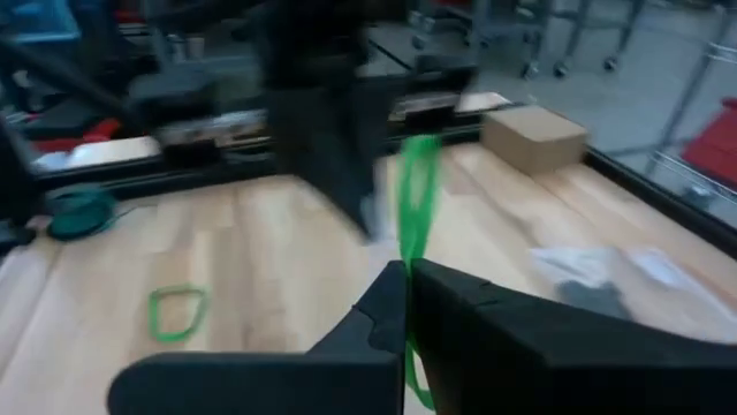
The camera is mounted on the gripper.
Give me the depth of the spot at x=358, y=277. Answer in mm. 365 millimetres.
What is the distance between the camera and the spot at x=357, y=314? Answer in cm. 7.3 centimetres.
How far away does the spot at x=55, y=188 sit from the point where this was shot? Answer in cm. 46.5 centimetres.
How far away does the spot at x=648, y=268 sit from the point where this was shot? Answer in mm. 371 millimetres.
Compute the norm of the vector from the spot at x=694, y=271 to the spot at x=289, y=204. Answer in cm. 44.0 centimetres.
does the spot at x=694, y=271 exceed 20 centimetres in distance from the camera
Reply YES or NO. YES.
